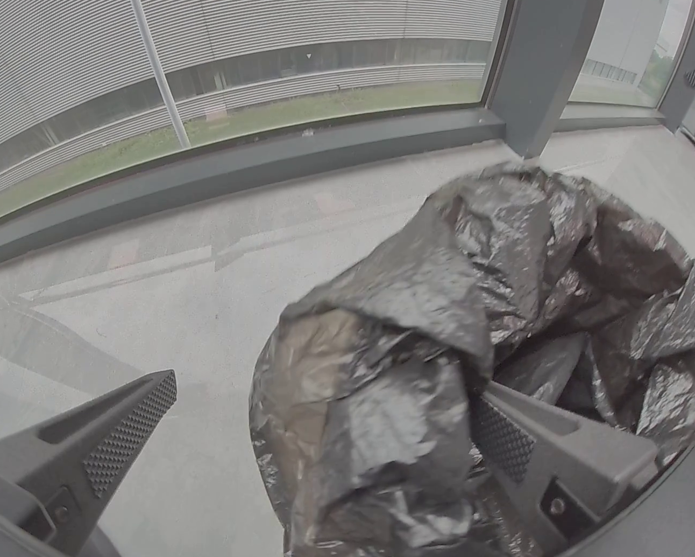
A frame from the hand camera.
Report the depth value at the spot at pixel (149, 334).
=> Somewhere near 30.2 centimeters.
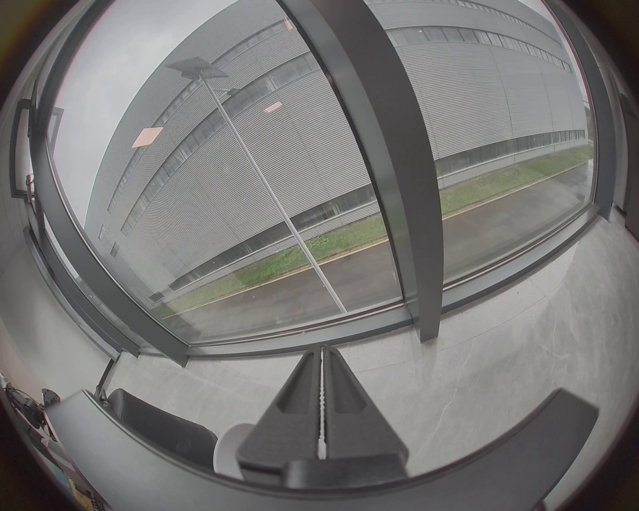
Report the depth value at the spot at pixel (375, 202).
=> Somewhere near 40.6 centimeters.
